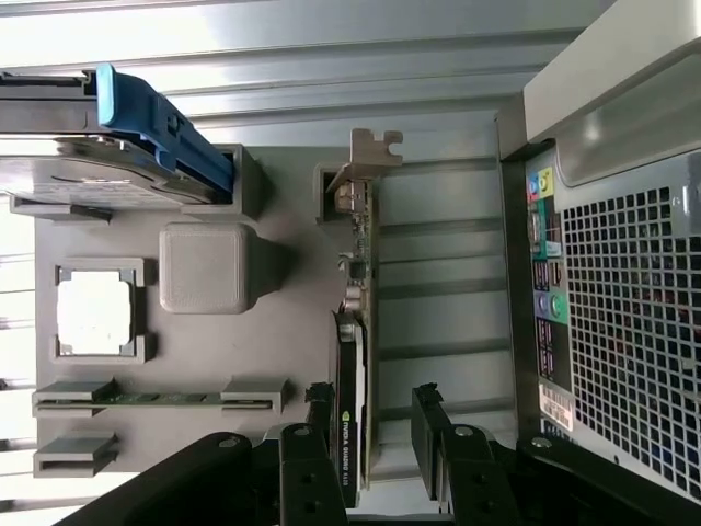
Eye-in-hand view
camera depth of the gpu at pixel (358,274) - 20.5 centimetres
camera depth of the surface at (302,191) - 27.4 centimetres
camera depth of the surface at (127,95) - 11.8 centimetres
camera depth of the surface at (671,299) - 15.6 centimetres
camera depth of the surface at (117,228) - 27.0 centimetres
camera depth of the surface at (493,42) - 28.0 centimetres
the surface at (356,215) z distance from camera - 22.8 centimetres
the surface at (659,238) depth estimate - 15.7 centimetres
